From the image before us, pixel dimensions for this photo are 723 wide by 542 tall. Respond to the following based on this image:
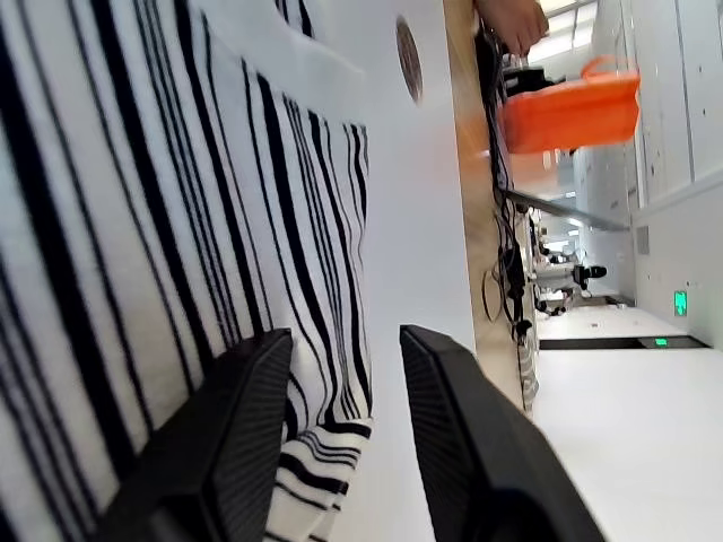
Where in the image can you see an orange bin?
(571, 107)

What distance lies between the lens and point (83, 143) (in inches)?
2.53

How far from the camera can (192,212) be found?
0.084 metres

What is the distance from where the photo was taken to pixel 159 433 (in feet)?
0.219

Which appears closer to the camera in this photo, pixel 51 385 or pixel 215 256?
pixel 51 385

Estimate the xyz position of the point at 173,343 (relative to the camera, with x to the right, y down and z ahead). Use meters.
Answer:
(-0.042, 0.011, 0.079)

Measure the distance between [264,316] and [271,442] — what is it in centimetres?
3.7

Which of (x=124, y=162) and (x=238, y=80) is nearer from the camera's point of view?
(x=124, y=162)

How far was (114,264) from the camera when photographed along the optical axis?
0.227ft

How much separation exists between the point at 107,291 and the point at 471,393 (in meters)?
0.074

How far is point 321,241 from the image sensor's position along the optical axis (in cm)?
12.8

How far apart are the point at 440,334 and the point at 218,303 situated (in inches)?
2.32

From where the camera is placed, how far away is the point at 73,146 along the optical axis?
63 mm

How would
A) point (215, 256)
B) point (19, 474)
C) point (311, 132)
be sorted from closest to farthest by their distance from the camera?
point (19, 474), point (215, 256), point (311, 132)

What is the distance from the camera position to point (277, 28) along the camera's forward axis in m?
0.110

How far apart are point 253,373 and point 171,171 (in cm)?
5.1

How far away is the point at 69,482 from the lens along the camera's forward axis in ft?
0.201

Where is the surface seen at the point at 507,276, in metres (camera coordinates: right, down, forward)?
(0.261, -0.034, 0.602)
